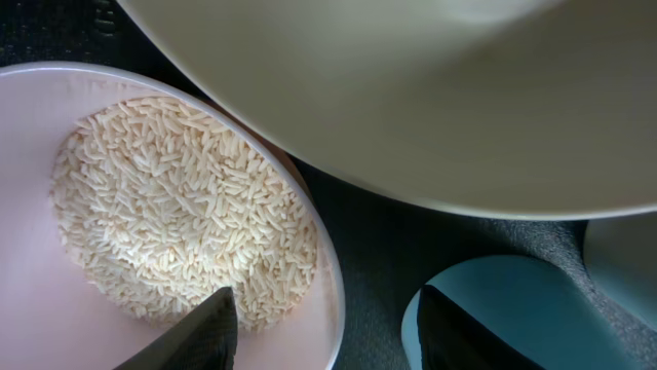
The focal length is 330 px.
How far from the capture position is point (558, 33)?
0.100m

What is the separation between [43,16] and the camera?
11.0 cm

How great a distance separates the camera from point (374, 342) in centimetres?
15.1

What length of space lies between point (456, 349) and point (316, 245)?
0.183 feet

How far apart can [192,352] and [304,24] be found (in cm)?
8.4

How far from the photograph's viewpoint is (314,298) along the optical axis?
0.384 ft

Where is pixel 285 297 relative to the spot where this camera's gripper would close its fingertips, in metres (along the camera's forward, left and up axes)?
(0.027, 0.015, -0.007)

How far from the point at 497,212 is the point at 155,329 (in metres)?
0.137

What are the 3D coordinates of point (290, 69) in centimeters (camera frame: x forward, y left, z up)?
(8.2, 1.0, 2.9)

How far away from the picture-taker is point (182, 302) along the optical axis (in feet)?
0.420

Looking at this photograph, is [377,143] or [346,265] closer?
[377,143]

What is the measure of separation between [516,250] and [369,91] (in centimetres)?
8.8

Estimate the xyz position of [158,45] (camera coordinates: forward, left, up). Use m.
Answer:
(0.063, 0.033, 0.027)

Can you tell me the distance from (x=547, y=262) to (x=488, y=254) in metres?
0.024

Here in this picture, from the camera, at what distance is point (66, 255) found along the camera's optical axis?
0.127m

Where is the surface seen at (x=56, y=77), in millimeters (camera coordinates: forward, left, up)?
(86, 71, 28)

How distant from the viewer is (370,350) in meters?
0.153

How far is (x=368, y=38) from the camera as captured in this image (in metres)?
0.100

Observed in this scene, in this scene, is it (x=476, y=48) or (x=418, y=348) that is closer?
(x=476, y=48)

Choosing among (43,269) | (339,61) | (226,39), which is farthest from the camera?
(43,269)

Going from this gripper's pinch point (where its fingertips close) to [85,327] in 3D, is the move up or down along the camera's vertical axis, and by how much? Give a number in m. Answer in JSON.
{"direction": "down", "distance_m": 0.020}

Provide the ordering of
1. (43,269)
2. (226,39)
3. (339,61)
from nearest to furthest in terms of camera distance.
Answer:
(226,39) < (339,61) < (43,269)

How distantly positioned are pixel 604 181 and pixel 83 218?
156 millimetres

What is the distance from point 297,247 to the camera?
11.3 cm

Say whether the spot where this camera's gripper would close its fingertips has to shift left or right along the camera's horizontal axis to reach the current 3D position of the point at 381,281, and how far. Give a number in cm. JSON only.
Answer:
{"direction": "right", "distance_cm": 2.3}

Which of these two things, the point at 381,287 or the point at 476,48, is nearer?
the point at 476,48

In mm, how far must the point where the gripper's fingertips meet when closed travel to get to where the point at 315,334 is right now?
24
